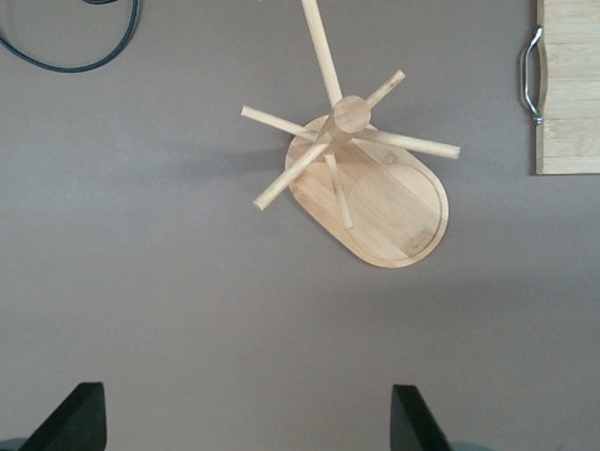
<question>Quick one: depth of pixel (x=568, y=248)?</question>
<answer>around 62.4 cm</answer>
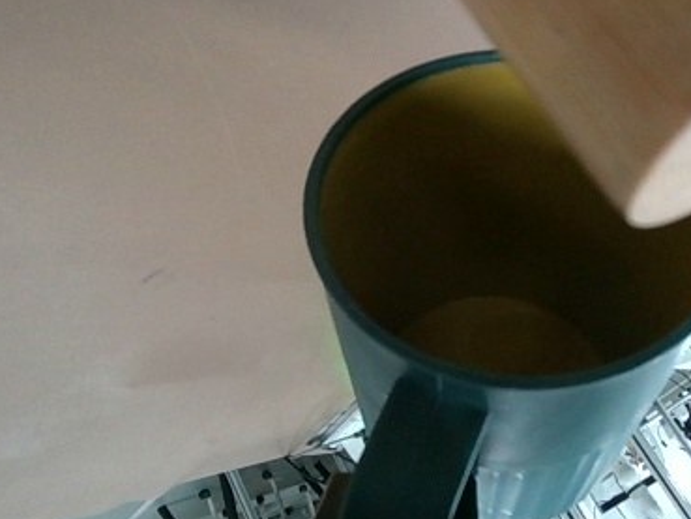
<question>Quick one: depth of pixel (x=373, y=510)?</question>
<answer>around 11.9 cm</answer>
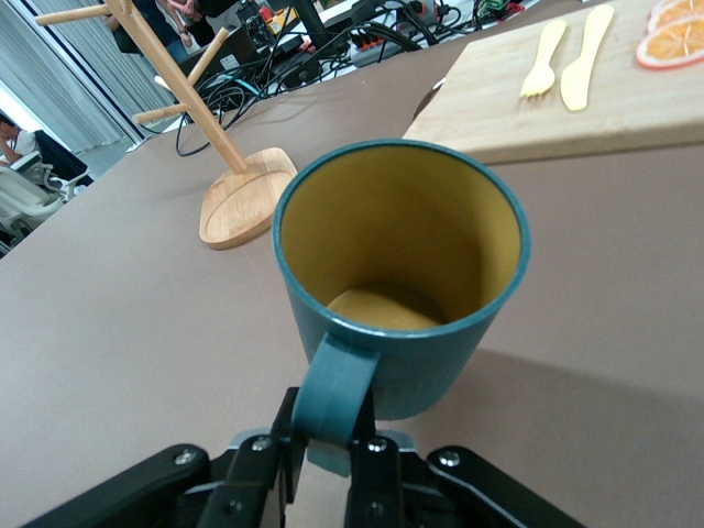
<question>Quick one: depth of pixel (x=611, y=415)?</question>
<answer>around 18.3 cm</answer>
